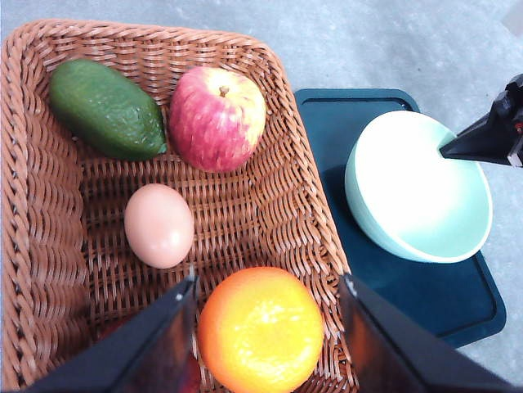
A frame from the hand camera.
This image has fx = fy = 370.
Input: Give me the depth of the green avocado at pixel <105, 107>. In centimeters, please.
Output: Roughly 24.5 centimeters.
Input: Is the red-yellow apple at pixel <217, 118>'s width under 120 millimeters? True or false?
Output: True.
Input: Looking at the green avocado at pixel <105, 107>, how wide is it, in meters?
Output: Best guess: 0.053 meters.
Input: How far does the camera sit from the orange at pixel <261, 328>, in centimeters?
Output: About 21.3 centimeters from the camera.
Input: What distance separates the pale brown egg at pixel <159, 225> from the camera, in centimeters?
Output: Close to 23.9 centimeters.
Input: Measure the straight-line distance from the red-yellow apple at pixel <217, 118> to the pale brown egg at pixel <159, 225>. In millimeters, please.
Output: ~81 millimeters
